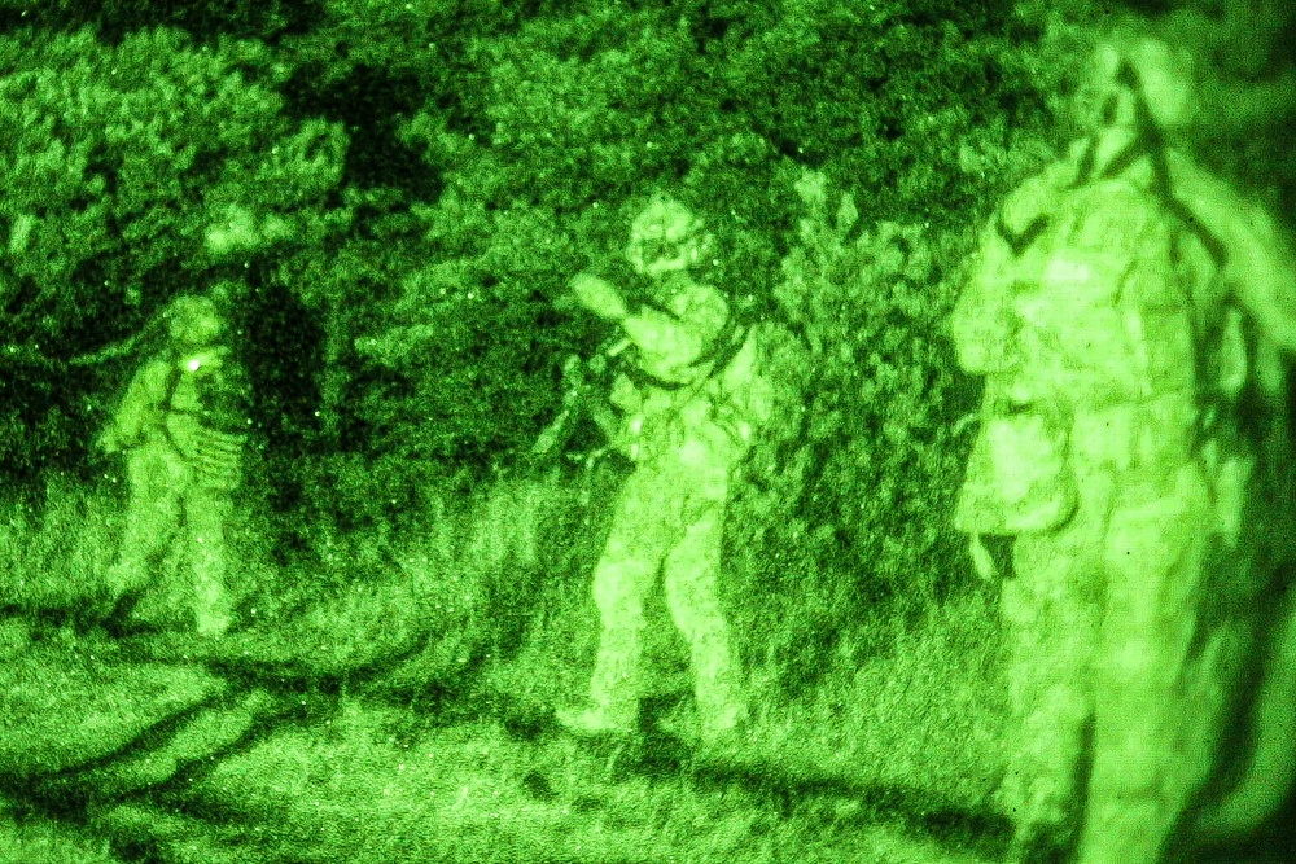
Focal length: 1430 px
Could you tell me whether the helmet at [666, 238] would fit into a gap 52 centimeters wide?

yes

